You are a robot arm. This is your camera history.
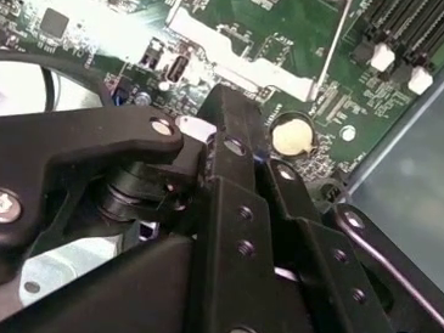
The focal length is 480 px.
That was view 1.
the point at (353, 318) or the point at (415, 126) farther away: point at (415, 126)
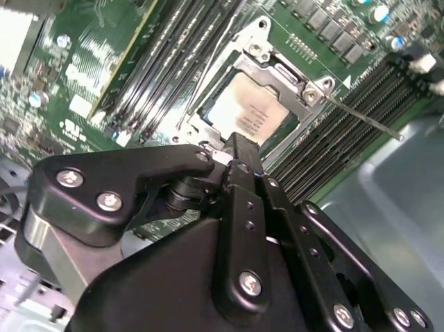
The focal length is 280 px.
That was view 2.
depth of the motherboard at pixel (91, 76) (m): 0.18
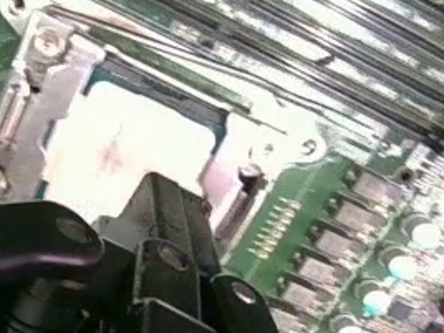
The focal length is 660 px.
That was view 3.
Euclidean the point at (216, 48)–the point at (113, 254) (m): 0.09
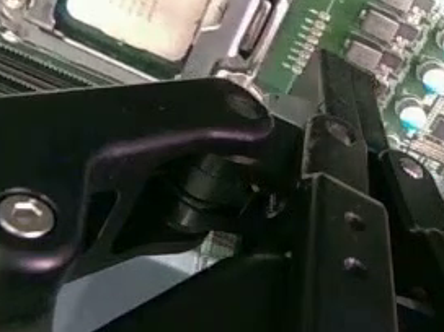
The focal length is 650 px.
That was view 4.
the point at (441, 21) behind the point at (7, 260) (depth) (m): 0.12
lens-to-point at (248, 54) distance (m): 0.20
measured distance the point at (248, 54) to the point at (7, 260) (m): 0.14
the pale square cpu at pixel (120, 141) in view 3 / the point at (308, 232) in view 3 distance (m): 0.07
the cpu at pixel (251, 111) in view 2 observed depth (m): 0.18
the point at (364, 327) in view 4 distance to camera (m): 0.08
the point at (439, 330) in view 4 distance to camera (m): 0.09
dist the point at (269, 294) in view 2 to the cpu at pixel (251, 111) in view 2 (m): 0.14
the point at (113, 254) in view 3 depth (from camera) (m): 0.12
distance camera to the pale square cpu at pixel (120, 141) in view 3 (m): 0.19
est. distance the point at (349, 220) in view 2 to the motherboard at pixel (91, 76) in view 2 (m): 0.20
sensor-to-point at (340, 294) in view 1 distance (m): 0.09
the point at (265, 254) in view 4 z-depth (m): 0.09
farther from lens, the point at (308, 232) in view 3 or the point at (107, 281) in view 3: point at (308, 232) in view 3
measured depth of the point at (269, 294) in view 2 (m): 0.06
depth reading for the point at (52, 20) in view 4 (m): 0.20
